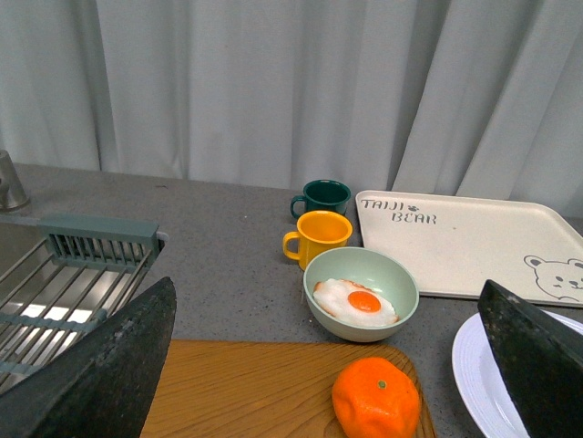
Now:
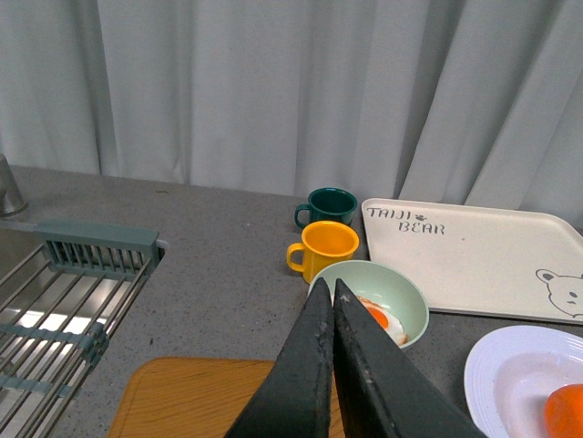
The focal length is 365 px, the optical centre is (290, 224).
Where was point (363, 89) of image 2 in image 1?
[355, 84]
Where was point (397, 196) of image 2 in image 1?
[390, 188]
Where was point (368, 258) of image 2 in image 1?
[362, 246]
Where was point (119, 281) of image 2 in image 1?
[120, 273]
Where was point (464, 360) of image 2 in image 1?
[452, 341]
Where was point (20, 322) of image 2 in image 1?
[24, 313]
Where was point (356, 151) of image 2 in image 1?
[350, 145]
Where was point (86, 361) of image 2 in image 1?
hidden
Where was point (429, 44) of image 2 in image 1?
[418, 39]
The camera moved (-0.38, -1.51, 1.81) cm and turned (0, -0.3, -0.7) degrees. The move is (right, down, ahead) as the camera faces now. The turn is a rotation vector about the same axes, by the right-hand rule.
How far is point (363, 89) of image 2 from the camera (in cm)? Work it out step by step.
In image 1: (355, 84)
Lens distortion: small
With the camera's turn undone = (355, 84) rotated by (0, 0.3, 0.7) degrees = (359, 85)
Parallax in x = 359 - 363 = -4 px, too small to triangulate
Estimated depth: about 58.6 cm
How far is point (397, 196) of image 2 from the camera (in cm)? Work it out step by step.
In image 1: (390, 188)
Lens distortion: small
With the camera's turn undone = (390, 188) rotated by (0, 0.3, 0.7) degrees = (392, 189)
Parallax in y = 189 - 196 = -7 px, too small to triangulate
Estimated depth: about 69.4 cm
